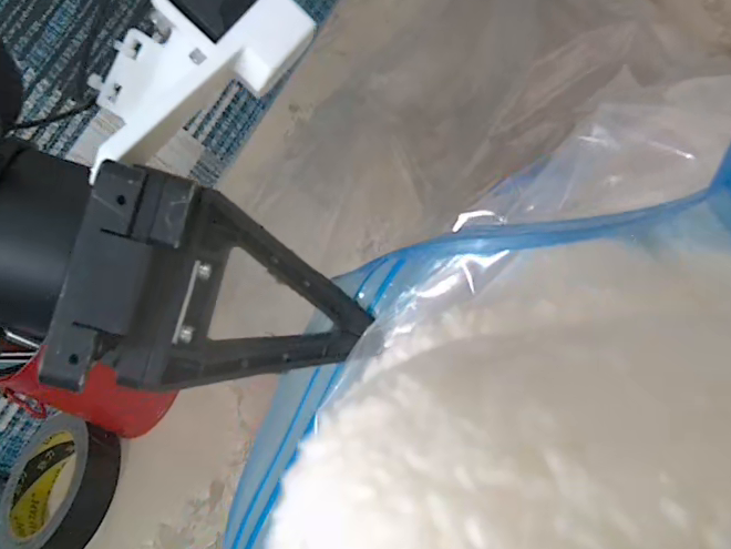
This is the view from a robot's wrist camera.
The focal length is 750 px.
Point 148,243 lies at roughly 0.23 m from the camera.
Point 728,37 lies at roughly 0.43 m from the camera.
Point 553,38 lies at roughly 0.52 m from the camera.
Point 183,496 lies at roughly 0.55 m from the camera.
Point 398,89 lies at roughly 0.61 m from the camera.
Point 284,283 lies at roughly 0.28 m from the camera.
